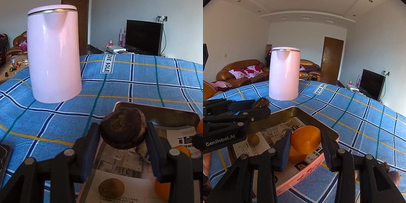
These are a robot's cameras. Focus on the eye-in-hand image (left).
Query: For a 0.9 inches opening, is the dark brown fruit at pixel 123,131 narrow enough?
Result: No
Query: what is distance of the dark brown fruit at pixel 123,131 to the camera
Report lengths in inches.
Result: 4.1 inches
